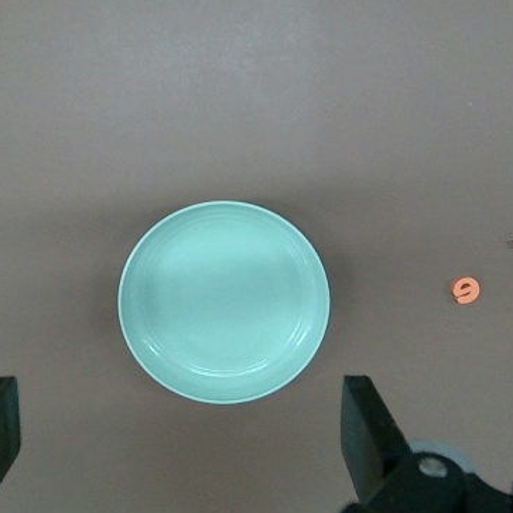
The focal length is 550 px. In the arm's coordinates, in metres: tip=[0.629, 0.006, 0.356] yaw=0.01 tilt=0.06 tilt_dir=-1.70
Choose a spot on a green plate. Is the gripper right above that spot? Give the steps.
Green plate: pixel (222, 296)
Spot straight below the gripper: (208, 190)
Error right in the image ≈ 0.012 m
Error up in the image ≈ -0.102 m
Image right, in the arm's axes = (cos(yaw), sin(yaw)) = (cos(0.01), sin(0.01)) = (1.000, 0.010)
Image up, in the arm's axes = (-sin(yaw), cos(yaw)) = (-0.010, 1.000)
Move = error right · image right + error up · image up = 0.012 · (1.000, 0.010) + (-0.102) · (-0.010, 1.000) = (0.013, -0.102) m
New position = tip + move = (0.629, 0.006) + (0.013, -0.102) = (0.642, -0.096) m
Length of the move = √(0.013² + (-0.102)²) = 0.103 m
Lined up (within 0.02 m)? 0.103 ≥ 0.02, so no
